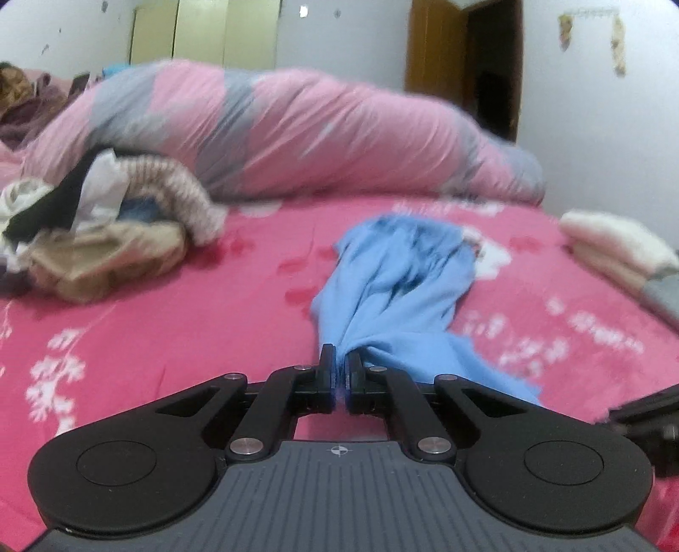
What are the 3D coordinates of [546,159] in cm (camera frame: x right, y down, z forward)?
(123.1, -72.9, 152.0)

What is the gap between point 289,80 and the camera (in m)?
0.579

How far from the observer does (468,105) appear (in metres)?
2.244

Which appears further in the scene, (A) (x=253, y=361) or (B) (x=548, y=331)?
(B) (x=548, y=331)

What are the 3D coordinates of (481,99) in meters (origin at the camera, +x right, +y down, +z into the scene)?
(1.119, -1.455, 2.074)

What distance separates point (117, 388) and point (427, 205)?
753mm

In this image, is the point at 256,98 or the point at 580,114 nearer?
the point at 256,98

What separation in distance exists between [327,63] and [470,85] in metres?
1.216

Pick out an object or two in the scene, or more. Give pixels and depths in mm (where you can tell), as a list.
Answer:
- light blue garment [395, 280]
- wooden door [463, 64]: 2054 mm
- pink flowered bedspread [170, 323]: 302 mm

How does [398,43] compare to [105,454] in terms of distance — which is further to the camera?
[398,43]

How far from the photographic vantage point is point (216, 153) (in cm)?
55.7

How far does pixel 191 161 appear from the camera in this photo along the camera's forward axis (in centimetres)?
54.2

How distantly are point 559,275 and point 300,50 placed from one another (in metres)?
2.407

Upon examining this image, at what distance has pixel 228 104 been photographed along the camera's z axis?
0.528m

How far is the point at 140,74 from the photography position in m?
0.442

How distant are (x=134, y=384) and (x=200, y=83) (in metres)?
0.585

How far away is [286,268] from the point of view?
0.442 m

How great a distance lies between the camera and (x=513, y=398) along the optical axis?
0.080 m
